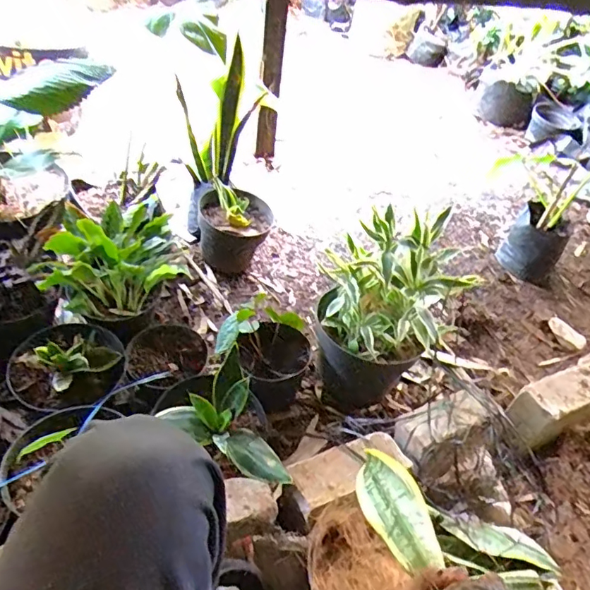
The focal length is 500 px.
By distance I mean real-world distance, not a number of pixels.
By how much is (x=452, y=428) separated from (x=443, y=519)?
0.142 metres

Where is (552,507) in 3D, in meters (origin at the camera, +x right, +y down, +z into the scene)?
(0.458, 0.378, 0.897)

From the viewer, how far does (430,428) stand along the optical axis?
0.822 meters

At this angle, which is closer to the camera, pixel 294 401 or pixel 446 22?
pixel 294 401

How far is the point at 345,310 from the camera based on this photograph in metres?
0.944

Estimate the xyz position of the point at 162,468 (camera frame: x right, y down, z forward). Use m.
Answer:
(-0.076, 0.099, 0.289)

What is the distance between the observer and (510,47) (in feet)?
6.570

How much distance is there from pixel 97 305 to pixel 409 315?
585 millimetres

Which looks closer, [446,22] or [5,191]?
[5,191]

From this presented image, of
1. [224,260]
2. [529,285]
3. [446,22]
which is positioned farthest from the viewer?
[446,22]

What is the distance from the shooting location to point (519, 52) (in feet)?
6.521

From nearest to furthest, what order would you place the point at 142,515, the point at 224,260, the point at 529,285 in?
1. the point at 142,515
2. the point at 224,260
3. the point at 529,285

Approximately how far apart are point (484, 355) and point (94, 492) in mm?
1047

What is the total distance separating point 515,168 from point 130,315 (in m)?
1.346

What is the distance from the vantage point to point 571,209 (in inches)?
65.13

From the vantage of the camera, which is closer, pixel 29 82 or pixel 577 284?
pixel 29 82

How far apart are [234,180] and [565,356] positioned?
103.6 centimetres

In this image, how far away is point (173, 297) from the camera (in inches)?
45.77

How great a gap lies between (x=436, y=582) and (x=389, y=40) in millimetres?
2438

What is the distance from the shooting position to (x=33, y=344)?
2.764ft

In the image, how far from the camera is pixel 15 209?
100.7 cm

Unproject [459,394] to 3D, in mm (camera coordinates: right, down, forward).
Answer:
(292, 177, 893)

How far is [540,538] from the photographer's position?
2.811 feet
